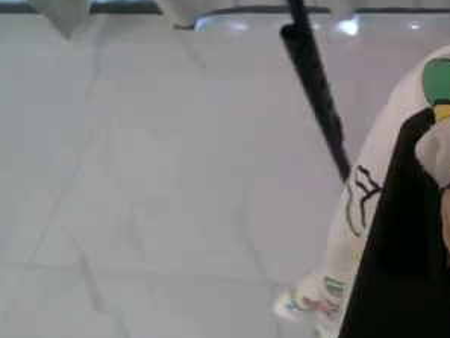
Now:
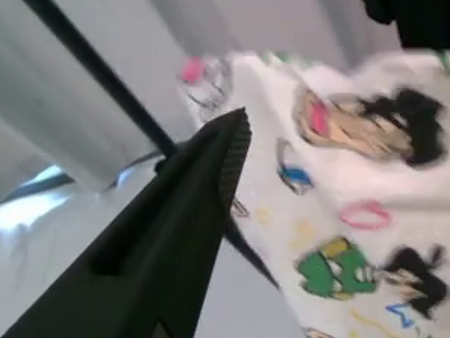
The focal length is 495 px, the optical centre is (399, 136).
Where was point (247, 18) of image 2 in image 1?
out of view
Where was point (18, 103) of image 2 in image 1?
out of view
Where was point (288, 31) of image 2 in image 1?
out of view
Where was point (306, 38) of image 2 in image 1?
out of view
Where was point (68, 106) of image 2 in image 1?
out of view
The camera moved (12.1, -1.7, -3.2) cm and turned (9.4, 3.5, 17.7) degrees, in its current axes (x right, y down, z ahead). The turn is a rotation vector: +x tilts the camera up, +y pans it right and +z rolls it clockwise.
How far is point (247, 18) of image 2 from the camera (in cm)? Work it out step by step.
Same point in image 1: out of view, so can't triangulate
Depth: about 132.3 cm
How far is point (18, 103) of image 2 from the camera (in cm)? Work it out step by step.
Same point in image 1: out of view, so can't triangulate
Depth: about 125.3 cm
